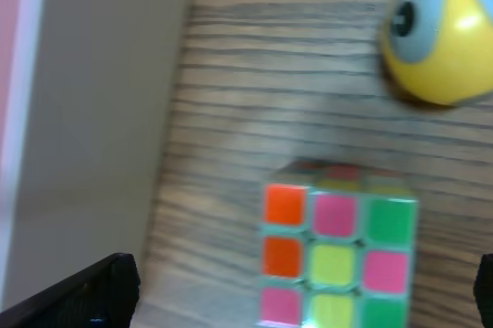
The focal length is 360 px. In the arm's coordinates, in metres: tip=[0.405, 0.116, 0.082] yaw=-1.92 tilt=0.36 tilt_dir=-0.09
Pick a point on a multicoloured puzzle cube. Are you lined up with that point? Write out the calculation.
Multicoloured puzzle cube: at (339, 210)
Where the gripper would land: (310, 231)
Error right in the image ≈ 0.011 m
Error up in the image ≈ 0.008 m
Image right, in the arm's axes = (cos(yaw), sin(yaw)) = (cos(-1.92), sin(-1.92)) = (-0.342, -0.940)
Image up, in the arm's axes = (-sin(yaw), cos(yaw)) = (0.940, -0.342)
Move = error right × image right + error up × image up = 0.011 × (-0.342, -0.940) + 0.008 × (0.940, -0.342) = (0.004, -0.013) m
Goal = tip + move = (0.405, 0.116) + (0.004, -0.013) = (0.409, 0.103) m
Distance to move = √(0.004² + (-0.013)²) = 0.014 m
Lined up (within 0.02 m)? 0.014 < 0.02, so yes
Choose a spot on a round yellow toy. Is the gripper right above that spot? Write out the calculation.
Round yellow toy: at (462, 28)
Where the gripper would land: (310, 231)
Error right in the image ≈ 0.051 m
Error up in the image ≈ 0.072 m
Image right, in the arm's axes = (cos(yaw), sin(yaw)) = (cos(-1.92), sin(-1.92)) = (-0.342, -0.940)
Image up, in the arm's axes = (-sin(yaw), cos(yaw)) = (0.940, -0.342)
Move = error right × image right + error up × image up = 0.051 × (-0.342, -0.940) + 0.072 × (0.940, -0.342) = (0.050, -0.073) m
Goal = tip + move = (0.405, 0.116) + (0.050, -0.073) = (0.455, 0.043) m
Distance to move = √(0.050² + (-0.073)²) = 0.088 m
Lined up (within 0.02 m)? 0.088 ≥ 0.02, so no
